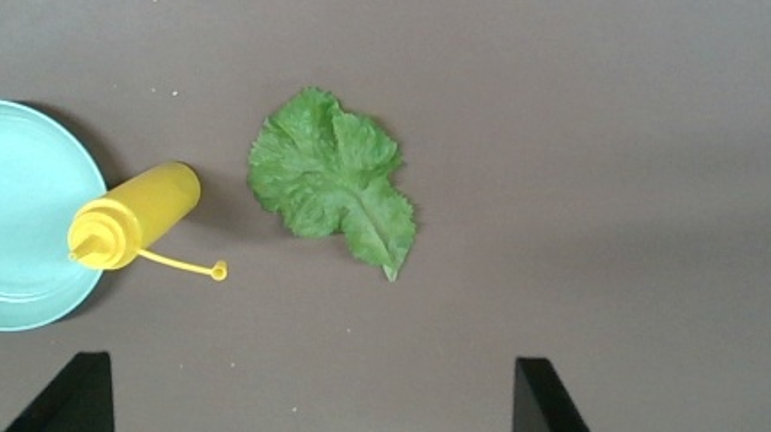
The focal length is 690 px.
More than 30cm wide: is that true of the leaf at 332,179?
no
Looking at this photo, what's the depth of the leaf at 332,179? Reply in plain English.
Relative to the camera, the leaf at 332,179 sits at a depth of 55.7cm.
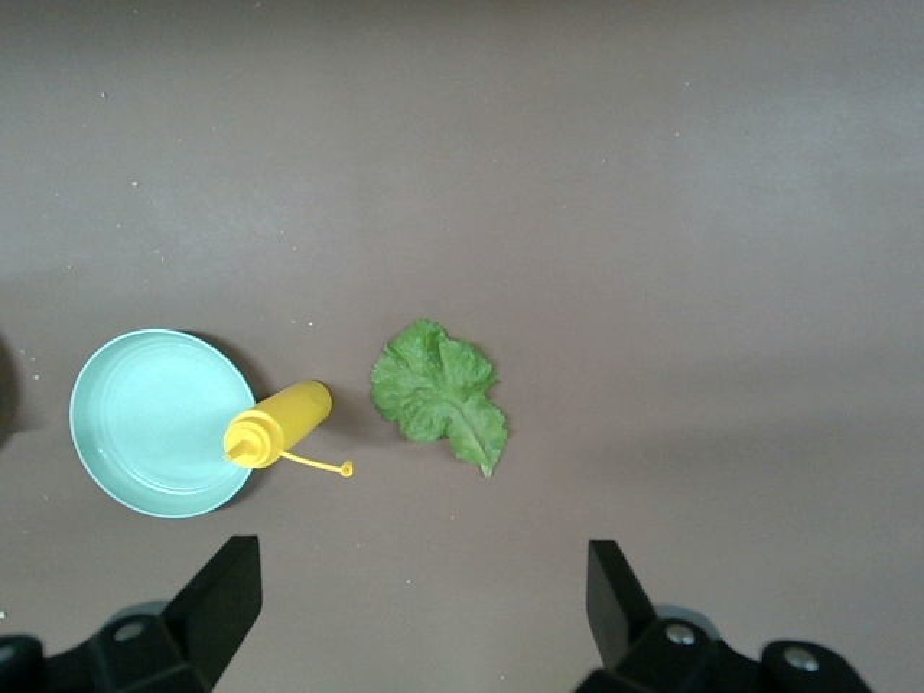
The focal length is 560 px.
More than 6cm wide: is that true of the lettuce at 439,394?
yes
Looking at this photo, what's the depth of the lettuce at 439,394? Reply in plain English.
Relative to the camera, the lettuce at 439,394 sits at a depth of 55.8cm.
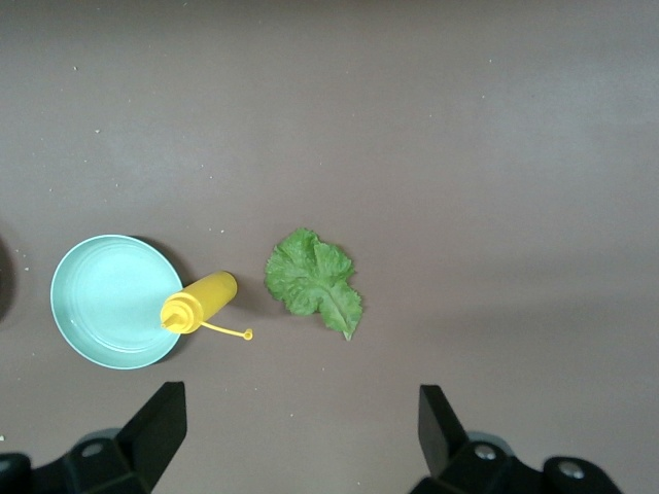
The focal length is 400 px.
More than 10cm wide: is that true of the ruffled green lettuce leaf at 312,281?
yes
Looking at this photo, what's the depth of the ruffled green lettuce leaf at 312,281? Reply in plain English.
Relative to the camera, the ruffled green lettuce leaf at 312,281 sits at a depth of 55.7cm.
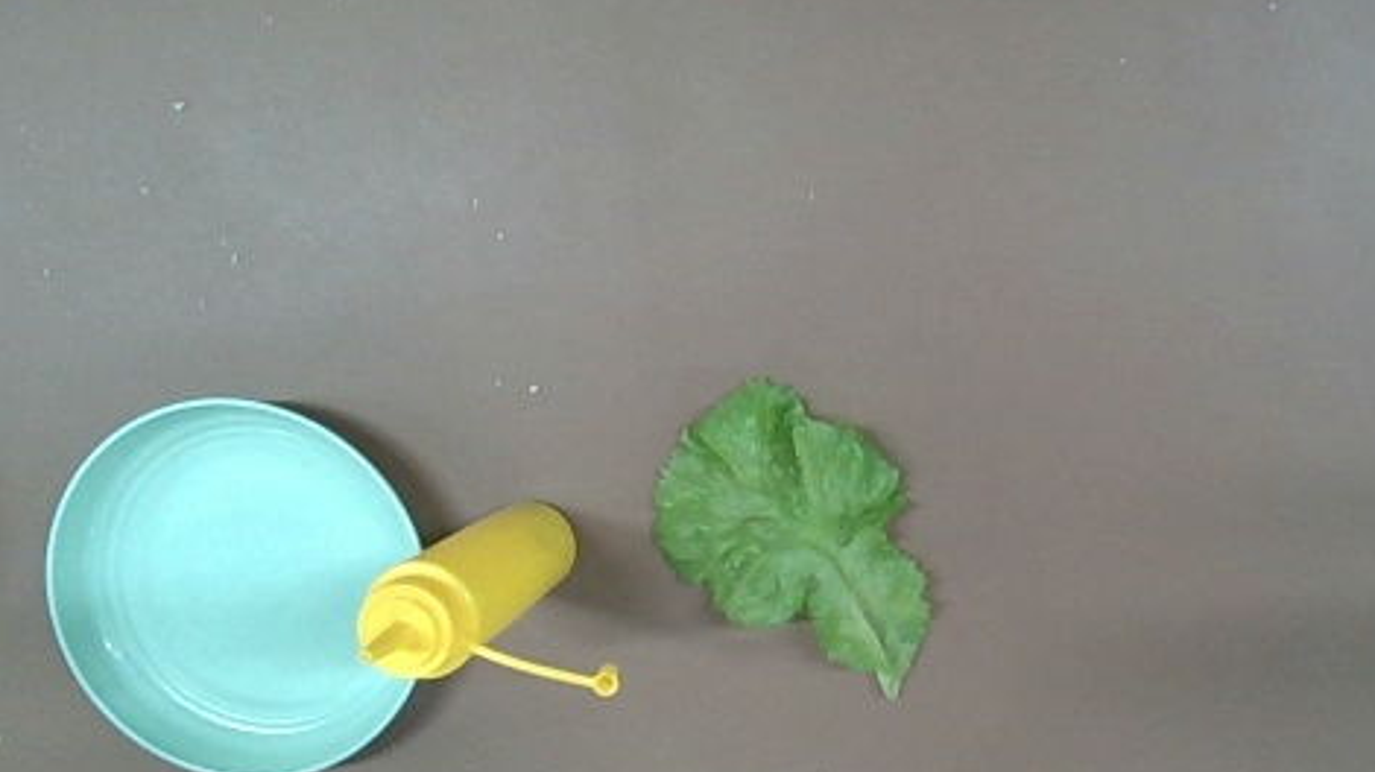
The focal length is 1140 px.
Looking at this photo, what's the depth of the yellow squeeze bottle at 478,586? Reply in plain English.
Relative to the camera, the yellow squeeze bottle at 478,586 sits at a depth of 45.4cm.
